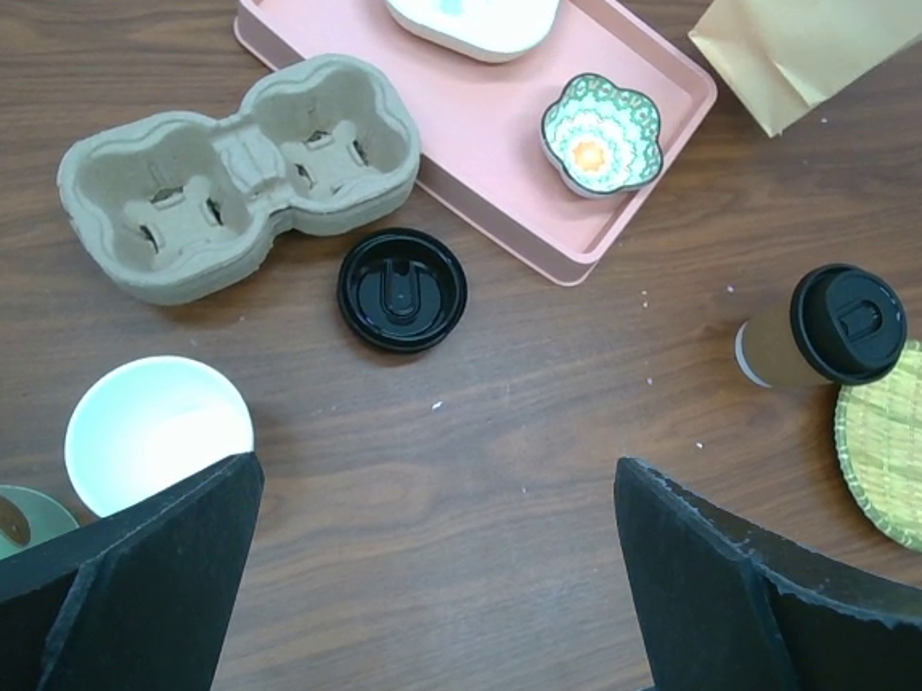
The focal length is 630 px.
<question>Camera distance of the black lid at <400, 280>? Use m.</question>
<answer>0.452 metres.</answer>
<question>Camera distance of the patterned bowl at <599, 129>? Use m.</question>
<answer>0.508 metres.</answer>
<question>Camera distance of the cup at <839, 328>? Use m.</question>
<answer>0.419 metres.</answer>
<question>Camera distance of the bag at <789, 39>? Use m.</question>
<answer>0.465 metres.</answer>
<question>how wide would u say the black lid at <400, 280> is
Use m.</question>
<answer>0.087 metres.</answer>
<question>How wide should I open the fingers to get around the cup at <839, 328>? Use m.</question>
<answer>0.081 metres.</answer>
